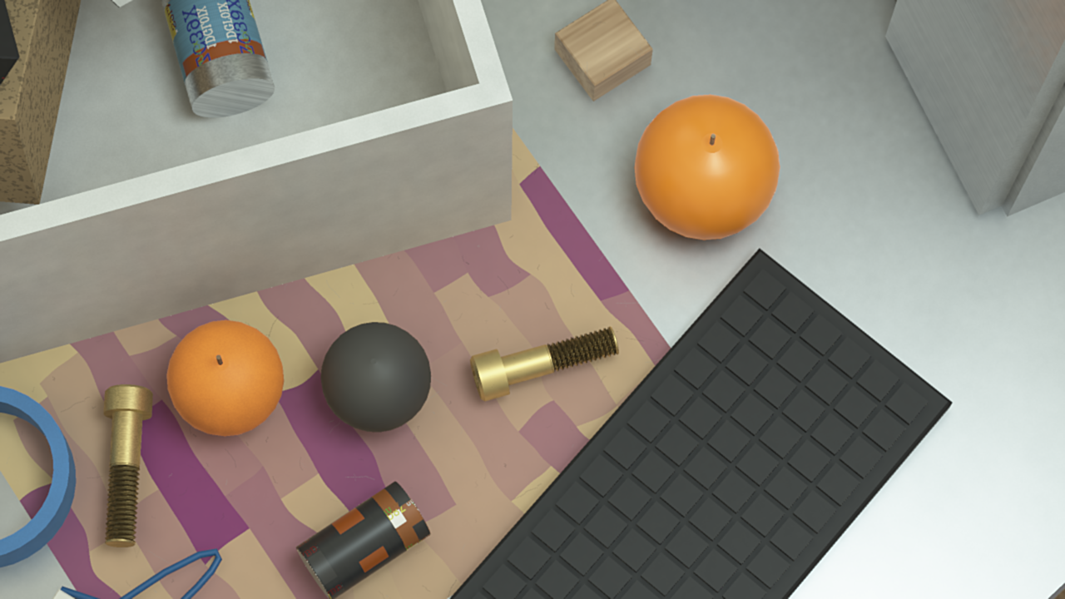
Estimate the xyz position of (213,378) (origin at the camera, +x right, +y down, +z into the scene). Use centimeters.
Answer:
(-16.1, 4.0, 139.2)

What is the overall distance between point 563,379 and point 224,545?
0.197 meters

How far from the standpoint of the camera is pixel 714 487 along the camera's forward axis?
4.655 ft

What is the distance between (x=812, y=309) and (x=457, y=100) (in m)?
0.246

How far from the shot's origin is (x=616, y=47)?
148.4cm

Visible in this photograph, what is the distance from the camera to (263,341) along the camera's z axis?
141.0 centimetres

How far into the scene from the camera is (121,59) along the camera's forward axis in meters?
1.500

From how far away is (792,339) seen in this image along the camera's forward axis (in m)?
1.444

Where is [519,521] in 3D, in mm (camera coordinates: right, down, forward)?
(-7, 114, 1414)

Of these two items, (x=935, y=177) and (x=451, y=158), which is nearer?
(x=451, y=158)

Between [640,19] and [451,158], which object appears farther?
[640,19]

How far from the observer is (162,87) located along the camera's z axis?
149.6 cm

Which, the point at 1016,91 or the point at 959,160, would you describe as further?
the point at 959,160

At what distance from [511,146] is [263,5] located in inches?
8.34

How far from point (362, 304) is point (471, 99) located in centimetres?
18.6

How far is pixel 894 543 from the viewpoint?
4.676 feet

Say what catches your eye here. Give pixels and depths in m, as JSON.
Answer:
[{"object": "battery", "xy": [364, 540], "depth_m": 1.389}, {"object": "bolt", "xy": [125, 458], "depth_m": 1.414}]

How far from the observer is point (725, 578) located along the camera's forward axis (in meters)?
1.401
